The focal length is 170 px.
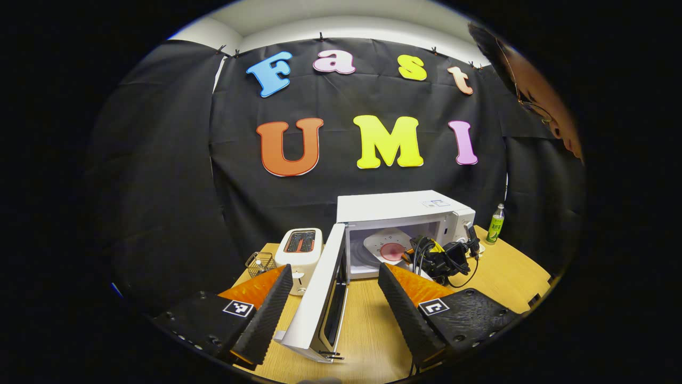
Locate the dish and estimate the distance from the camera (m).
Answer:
[387, 246], 0.523 m

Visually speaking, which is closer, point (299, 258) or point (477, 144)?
point (299, 258)

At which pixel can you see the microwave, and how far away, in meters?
(405, 224), 0.392 meters

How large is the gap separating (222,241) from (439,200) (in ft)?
3.004

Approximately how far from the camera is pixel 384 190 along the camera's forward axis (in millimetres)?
759

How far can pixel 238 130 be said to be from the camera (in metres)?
0.635

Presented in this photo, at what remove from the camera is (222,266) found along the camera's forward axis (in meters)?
0.616

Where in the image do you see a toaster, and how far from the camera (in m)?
(302, 250), 0.403 m

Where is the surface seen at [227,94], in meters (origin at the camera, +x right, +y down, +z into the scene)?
(-0.575, -0.585, 0.582)

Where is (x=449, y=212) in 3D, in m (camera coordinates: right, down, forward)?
(0.294, 0.053, 0.386)

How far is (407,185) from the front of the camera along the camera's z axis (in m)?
0.760

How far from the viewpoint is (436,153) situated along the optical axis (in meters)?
0.734

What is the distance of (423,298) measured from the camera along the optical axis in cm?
8.0

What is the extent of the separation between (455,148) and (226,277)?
4.619ft

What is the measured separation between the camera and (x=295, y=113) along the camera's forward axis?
0.667 meters

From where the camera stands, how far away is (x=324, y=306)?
5.92 inches

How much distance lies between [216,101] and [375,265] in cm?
109.8

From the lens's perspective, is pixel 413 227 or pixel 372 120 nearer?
pixel 413 227

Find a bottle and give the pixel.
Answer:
(496, 224)

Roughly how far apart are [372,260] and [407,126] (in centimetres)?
68.4

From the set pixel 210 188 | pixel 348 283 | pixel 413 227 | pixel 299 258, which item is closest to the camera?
pixel 299 258
